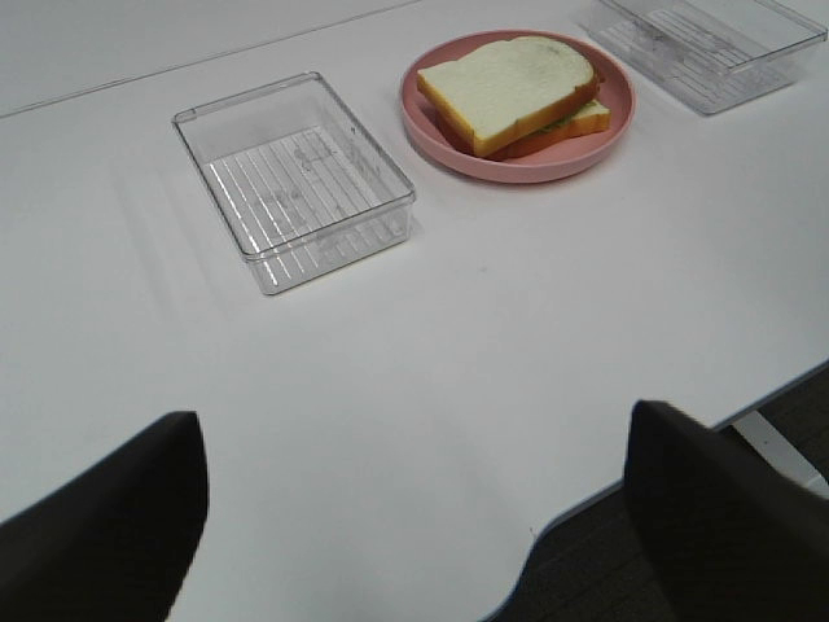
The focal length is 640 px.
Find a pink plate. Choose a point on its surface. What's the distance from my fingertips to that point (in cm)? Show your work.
Where the fingertips would meet: pixel (411, 450), depth ≈ 12.1 cm
Pink plate: pixel (565, 158), depth ≈ 54.9 cm
Forward = object depth - fingertip depth = 54.9 - 12.1 = 42.8 cm
Right of the fingertips ≈ 13.1 cm
Down from the fingertips ≈ -13.8 cm
Total distance = sqrt(forward^2 + right^2 + down^2) = sqrt(42.8^2 + 13.1^2 + (-13.8)^2) = 46.8 cm
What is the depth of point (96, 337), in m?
0.445
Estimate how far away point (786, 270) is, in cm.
47.0
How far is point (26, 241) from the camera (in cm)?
50.8
